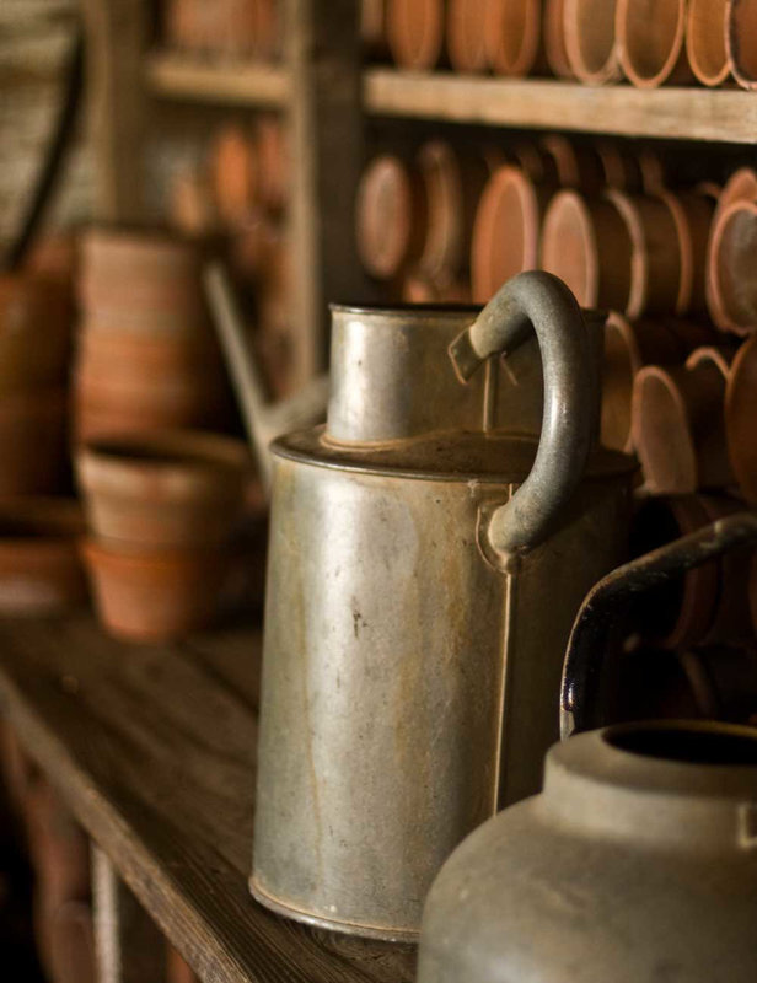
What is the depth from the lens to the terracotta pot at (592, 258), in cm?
212.1
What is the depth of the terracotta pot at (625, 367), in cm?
207.4
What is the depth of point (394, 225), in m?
2.489
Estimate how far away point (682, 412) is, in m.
2.003
